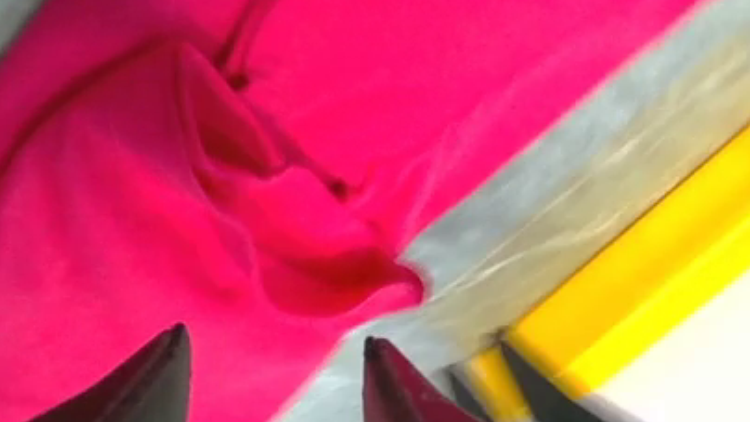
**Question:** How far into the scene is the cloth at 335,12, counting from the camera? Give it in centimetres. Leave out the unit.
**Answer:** 21.9

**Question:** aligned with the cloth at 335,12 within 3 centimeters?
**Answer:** yep

